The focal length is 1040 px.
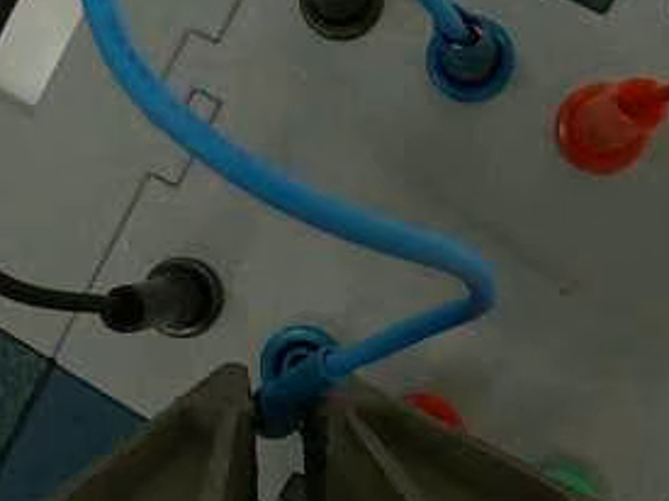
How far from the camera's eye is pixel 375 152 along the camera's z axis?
171mm

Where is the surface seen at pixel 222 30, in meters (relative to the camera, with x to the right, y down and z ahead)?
(-0.019, -0.037, 0.173)

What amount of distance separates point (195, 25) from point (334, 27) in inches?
0.94

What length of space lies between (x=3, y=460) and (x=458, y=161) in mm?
94

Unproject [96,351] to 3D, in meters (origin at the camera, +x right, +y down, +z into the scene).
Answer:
(-0.042, 0.017, 0.177)

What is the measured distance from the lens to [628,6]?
167 mm

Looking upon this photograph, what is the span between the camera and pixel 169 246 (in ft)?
0.57

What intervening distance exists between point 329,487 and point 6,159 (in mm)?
93

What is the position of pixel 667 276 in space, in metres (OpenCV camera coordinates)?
(0.051, 0.004, 0.168)

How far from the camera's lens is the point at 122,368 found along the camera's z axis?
17.6 cm

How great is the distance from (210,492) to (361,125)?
0.297ft

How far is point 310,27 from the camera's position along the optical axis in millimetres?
172

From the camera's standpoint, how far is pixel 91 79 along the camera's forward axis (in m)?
0.18

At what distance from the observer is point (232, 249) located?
0.570 feet

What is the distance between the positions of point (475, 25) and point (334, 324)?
2.08 inches

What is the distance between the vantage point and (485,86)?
16.8cm

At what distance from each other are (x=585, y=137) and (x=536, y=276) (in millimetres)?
23

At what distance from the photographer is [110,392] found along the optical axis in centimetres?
17.6
